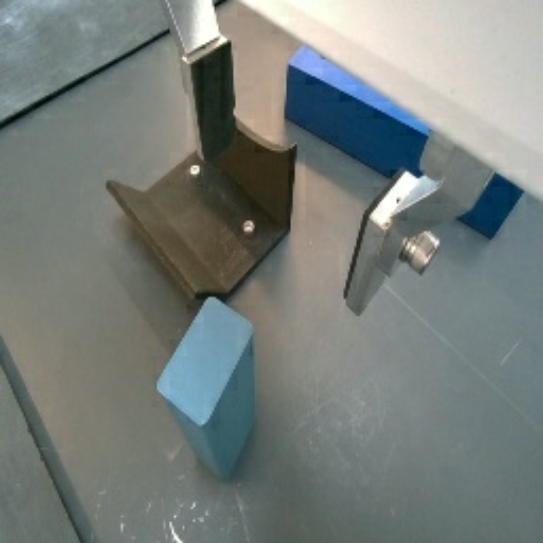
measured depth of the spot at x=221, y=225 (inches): 11.8
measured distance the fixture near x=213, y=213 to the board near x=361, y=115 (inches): 6.2
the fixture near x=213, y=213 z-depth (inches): 12.0
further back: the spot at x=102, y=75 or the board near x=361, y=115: spot at x=102, y=75
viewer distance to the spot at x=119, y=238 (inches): 11.8
